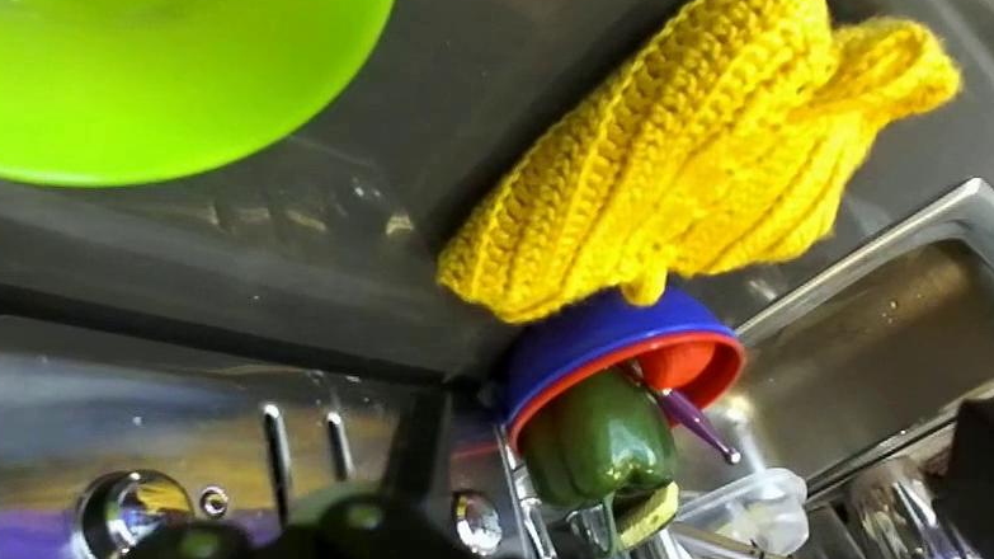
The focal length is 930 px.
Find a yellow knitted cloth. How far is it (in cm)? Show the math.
Pixel: (681, 179)
Endpoints: (535, 319), (860, 24)
Apparent size = √((860 - 535)² + (319 - 24)²) = 439 px
Physical size ≈ 17.6 cm
Depth = focal length · physical size / apparent size = 930 · 17.6 / 439 = 37.3 cm
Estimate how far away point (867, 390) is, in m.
1.102
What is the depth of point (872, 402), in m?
1.099
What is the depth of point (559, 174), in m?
0.351
